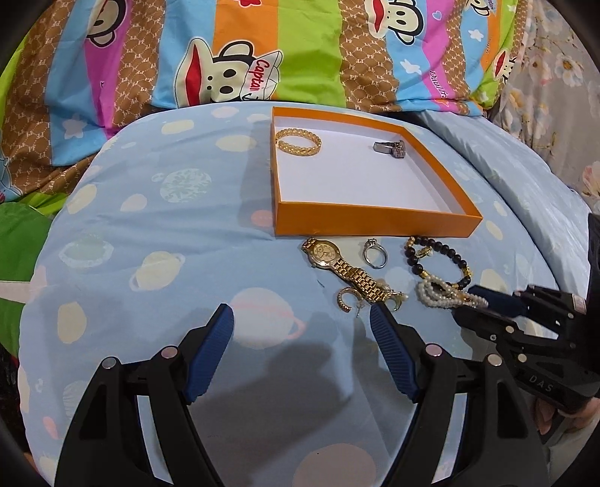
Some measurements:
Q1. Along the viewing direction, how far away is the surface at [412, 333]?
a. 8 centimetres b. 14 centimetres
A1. a.

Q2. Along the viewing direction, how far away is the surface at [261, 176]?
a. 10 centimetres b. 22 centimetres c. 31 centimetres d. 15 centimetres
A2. b.

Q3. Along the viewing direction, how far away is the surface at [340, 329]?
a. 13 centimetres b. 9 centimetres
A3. a.

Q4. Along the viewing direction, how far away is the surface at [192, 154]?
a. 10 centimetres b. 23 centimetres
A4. b.

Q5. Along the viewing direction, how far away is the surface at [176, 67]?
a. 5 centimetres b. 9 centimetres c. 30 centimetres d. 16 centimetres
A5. c.

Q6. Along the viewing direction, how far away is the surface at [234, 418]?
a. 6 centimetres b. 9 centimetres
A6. b.

